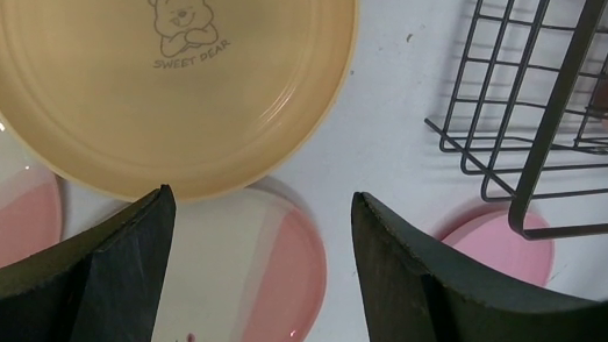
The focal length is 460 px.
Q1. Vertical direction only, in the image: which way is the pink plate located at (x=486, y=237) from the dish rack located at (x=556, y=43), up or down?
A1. down

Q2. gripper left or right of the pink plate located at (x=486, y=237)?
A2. left

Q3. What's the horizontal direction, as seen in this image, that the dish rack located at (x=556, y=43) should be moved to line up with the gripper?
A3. left

